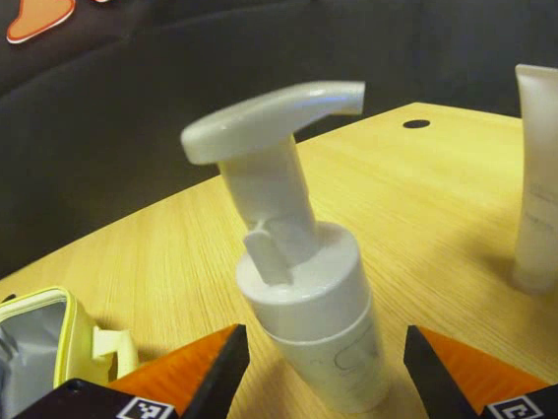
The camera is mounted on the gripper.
[request] Would you say the matte tube at [554, 175] lies more than 9 cm from where the camera is? Return a boolean.
[reply] true
[request] How far is it from the matte tube at [554, 175] over to the light wood-grain worktop at [444, 200], in cm?
[reply] 19.0
[request] Compare the smooth white pump bottle at [311, 299] with the light wood-grain worktop at [444, 200]: which one is closer to the camera?
[reply] smooth white pump bottle
